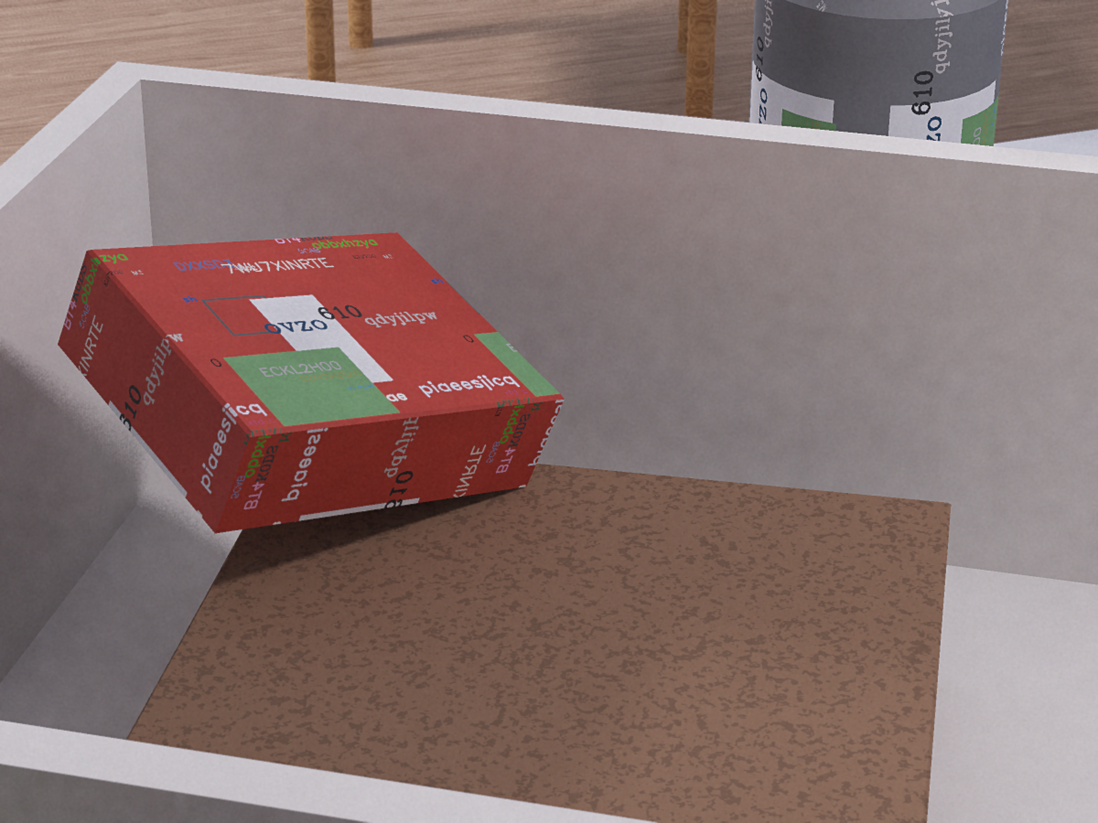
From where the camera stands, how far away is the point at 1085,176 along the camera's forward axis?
24.32 inches

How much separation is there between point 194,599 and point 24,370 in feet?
0.267

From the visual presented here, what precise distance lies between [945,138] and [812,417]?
93 millimetres

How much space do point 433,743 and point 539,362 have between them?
18.1 centimetres

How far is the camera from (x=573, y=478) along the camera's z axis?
0.616 metres

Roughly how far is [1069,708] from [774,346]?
0.395 ft

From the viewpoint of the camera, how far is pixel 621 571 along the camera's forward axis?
0.578 metres

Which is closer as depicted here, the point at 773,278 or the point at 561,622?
the point at 561,622

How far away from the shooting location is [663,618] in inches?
22.09

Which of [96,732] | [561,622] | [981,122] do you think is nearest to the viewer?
[561,622]

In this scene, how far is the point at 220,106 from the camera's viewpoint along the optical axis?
2.184ft

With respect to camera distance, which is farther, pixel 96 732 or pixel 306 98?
pixel 306 98

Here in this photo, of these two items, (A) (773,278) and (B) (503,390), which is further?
(A) (773,278)

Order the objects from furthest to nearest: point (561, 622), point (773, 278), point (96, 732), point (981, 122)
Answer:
point (981, 122) > point (773, 278) > point (96, 732) > point (561, 622)

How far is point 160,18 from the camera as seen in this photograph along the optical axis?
299.0 centimetres

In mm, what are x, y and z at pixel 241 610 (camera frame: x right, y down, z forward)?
(-69, 44, 563)

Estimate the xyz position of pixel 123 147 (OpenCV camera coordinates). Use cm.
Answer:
(-11.2, -6.9, 66.2)

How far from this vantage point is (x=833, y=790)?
1.661 ft

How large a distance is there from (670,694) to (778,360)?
0.150 meters

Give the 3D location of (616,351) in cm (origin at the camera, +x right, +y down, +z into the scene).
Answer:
(1.8, -1.6, 67.2)

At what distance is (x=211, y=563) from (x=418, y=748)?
17.3 centimetres

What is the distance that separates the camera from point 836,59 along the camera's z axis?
686 millimetres

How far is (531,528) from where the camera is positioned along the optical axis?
595 millimetres
